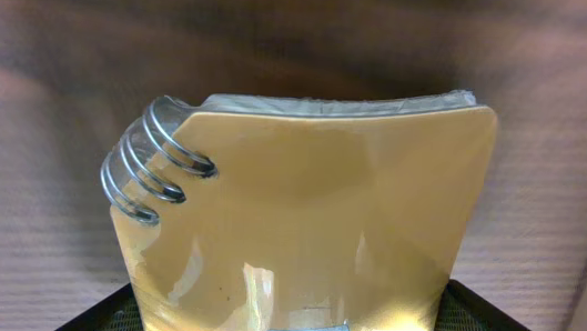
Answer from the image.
How far is the surface at x=400, y=201 from the surface at x=107, y=22? Use centimetres. Leave out the unit. 7.1
So how far away from us is the surface at x=538, y=319 in this picture? Use centimetres. Leave out the unit. 11.8
Range to the surface at x=107, y=22? Use centimetres. Leave out the unit. 7.6
